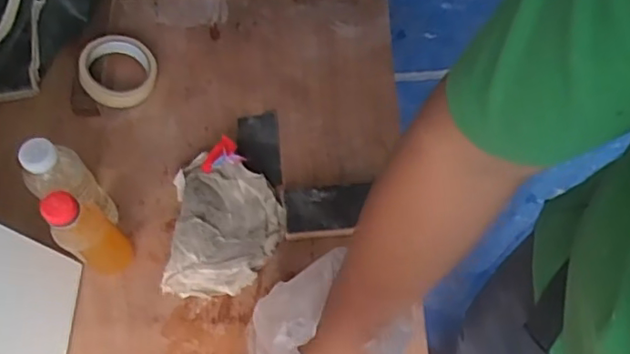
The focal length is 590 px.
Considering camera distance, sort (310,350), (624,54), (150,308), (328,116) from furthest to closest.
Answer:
1. (328,116)
2. (150,308)
3. (310,350)
4. (624,54)

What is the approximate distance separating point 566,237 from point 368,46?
401 millimetres

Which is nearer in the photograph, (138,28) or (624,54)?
(624,54)

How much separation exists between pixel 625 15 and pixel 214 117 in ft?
1.908

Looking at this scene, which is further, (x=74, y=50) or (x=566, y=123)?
(x=74, y=50)

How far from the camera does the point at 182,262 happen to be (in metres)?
0.660

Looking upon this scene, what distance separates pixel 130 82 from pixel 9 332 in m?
0.362

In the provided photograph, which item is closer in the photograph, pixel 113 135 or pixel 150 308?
pixel 150 308

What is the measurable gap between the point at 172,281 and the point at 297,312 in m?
0.224

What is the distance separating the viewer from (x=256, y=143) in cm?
73.3

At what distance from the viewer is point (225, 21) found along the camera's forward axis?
819 millimetres

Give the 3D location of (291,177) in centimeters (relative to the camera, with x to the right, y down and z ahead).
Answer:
(-2.9, 0.1, 73.3)

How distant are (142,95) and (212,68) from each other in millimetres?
101

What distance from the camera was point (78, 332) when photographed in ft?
2.139

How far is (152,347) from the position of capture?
2.144ft

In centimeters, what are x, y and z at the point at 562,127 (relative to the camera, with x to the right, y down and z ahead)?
(12.8, -2.5, 30.6)

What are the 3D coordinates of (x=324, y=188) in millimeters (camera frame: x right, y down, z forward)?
(11, 14, 703)

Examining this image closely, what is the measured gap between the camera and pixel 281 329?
49.1 cm

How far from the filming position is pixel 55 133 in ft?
2.546

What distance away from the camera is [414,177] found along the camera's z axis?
37.9 centimetres

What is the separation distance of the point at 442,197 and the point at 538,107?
10.0 cm

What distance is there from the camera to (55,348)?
0.637m

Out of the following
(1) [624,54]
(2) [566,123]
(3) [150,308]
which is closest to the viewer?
(1) [624,54]
